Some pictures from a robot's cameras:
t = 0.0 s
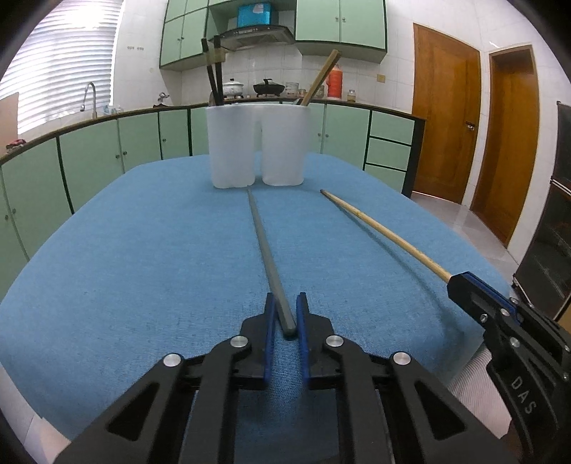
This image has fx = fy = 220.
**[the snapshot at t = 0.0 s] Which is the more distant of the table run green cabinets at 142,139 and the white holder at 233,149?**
the table run green cabinets

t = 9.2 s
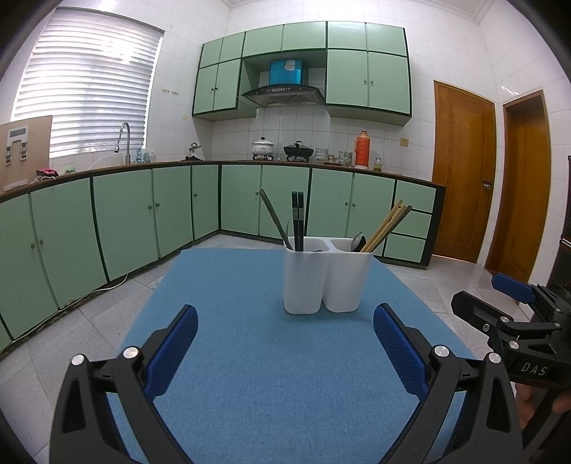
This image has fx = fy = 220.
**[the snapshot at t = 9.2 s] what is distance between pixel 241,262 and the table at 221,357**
12.0in

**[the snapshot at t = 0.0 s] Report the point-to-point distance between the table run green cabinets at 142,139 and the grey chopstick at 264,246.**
68.2in

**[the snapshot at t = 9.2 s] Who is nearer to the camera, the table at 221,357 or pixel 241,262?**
the table at 221,357

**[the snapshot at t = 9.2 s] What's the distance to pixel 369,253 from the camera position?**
13.3in

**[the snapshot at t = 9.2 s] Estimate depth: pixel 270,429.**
6.6in

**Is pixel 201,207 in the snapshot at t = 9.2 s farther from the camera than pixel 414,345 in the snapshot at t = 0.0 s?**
yes

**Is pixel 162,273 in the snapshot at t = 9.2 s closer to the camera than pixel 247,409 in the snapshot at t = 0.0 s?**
no

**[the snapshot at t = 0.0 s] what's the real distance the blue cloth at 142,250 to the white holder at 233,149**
7.2in

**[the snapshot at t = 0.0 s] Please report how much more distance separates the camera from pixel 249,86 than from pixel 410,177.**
13.5in

